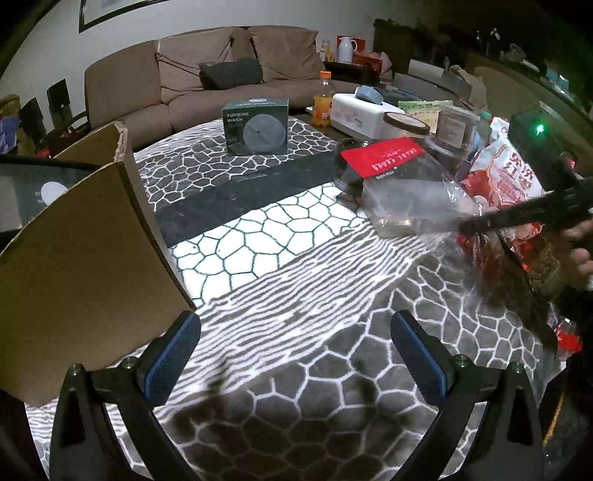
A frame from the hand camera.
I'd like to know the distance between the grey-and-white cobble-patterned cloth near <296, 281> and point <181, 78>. Somewhere around 147.4cm.
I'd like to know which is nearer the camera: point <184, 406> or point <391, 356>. Pretty sure it's point <184, 406>.
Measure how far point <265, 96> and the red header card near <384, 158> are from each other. ~101.8cm
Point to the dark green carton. <255, 125>
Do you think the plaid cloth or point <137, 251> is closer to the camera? The camera can't see the plaid cloth from here.
